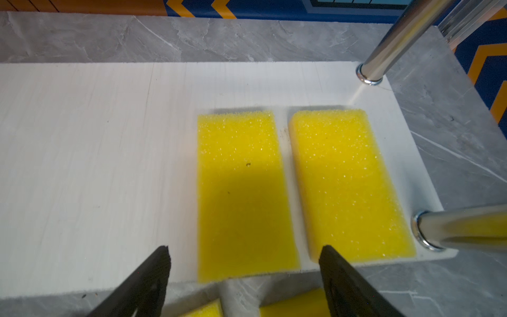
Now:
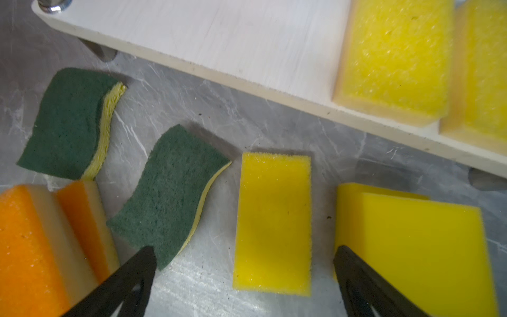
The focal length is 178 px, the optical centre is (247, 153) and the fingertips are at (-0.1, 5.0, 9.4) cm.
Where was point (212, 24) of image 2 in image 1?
[47, 224]
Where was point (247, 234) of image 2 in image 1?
out of view
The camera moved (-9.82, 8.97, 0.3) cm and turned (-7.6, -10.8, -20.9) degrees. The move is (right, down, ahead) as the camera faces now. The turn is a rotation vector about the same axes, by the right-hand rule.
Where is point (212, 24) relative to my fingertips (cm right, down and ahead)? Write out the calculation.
Match in image 1: (47, 224)
Lens distortion: small, but non-square pixels can throw off triangulation
Depth ≈ 16.2 cm
Right of the camera ≈ -3.2 cm
Down from the camera ≈ -11.0 cm
Offset = (right, down, depth) - fingertips = (-3.2, -11.0, 16.2) - (-0.1, 5.0, 9.4) = (-3.1, -16.0, 6.8) cm
Is that point where the fingertips would close? no
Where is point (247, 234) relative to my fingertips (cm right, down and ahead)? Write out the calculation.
Match in image 1: out of view, so can't triangulate
Depth ≈ 15.9 cm
Right of the camera ≈ 0.0 cm
Down from the camera ≈ 6.7 cm
Offset = (right, down, depth) - fingertips = (0.0, 6.7, 15.9) - (-0.1, 5.0, 9.4) = (0.1, 1.7, 6.5) cm
Is that point where the fingertips would close? no
